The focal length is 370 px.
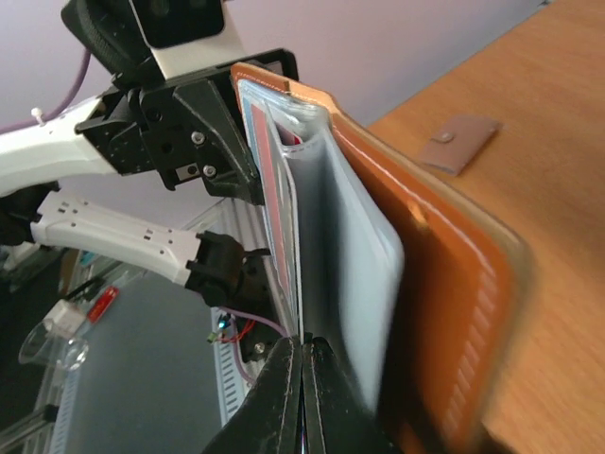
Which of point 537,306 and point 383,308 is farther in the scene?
point 537,306

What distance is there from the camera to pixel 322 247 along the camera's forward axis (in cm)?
9.2

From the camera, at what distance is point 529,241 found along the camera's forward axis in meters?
0.438

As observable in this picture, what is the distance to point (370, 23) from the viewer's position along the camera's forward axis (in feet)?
2.221

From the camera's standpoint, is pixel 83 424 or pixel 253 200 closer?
pixel 253 200

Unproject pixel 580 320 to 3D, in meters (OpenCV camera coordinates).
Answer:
(0.280, 0.095, 0.366)

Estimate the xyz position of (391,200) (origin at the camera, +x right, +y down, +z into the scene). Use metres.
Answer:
(0.018, -0.005, 0.073)

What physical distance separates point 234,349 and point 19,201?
343 mm

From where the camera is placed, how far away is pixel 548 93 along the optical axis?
1.803 ft

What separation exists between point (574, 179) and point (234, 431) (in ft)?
1.759

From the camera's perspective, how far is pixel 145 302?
77.9 cm

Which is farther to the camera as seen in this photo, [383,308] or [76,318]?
[76,318]

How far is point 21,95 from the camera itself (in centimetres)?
61.2

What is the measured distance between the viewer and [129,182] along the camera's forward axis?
2.487ft

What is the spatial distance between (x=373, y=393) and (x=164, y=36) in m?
0.188

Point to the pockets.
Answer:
[350,255]

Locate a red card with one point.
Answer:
[267, 184]

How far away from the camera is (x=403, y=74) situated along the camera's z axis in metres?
0.757

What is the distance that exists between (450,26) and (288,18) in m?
0.326
